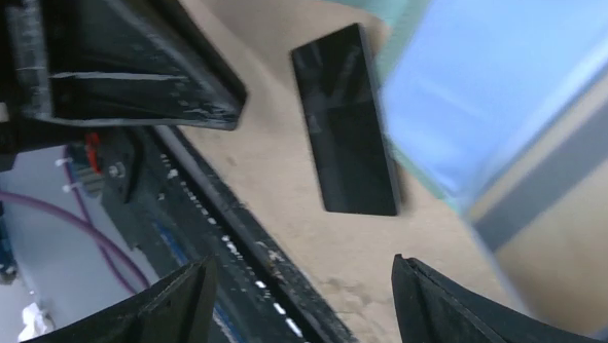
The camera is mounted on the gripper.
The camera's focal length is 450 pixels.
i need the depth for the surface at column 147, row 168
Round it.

The depth is 14 inches.

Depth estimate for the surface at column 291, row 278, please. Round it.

Close to 11 inches.

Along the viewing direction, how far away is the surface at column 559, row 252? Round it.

The camera is 5 inches from the surface at column 559, row 252.

